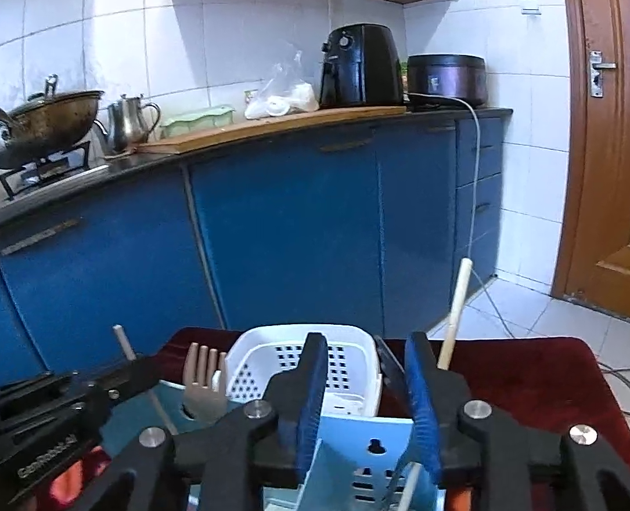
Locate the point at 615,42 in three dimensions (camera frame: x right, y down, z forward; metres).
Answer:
(1.004, -0.754, 0.726)

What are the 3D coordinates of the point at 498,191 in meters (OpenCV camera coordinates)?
(0.754, -0.268, 1.320)

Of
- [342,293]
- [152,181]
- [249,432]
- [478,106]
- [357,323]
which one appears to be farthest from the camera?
[478,106]

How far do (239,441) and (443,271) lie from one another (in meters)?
1.216

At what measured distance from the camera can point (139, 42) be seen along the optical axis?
0.832 metres

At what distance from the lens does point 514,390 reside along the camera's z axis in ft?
0.997

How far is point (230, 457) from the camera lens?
6.6 centimetres

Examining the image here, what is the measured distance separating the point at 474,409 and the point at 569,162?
54.94 inches

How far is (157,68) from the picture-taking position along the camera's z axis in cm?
89.8

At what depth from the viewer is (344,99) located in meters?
1.025

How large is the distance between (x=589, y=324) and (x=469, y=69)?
109.4 cm

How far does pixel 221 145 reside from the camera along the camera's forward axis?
584mm

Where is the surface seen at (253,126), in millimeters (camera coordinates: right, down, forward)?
(-117, -233, 614)

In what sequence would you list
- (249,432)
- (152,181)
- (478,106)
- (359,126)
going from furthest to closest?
1. (478,106)
2. (359,126)
3. (152,181)
4. (249,432)

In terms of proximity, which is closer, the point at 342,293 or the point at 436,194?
the point at 342,293

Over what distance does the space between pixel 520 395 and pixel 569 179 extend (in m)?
1.174

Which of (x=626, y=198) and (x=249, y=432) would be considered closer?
(x=249, y=432)

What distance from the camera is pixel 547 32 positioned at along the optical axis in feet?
3.038

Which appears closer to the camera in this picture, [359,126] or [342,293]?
[359,126]

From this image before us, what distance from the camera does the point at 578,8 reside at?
77.6 cm

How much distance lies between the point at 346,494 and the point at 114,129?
0.967 metres

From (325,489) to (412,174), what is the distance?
2.943ft

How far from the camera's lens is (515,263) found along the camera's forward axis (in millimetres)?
1415
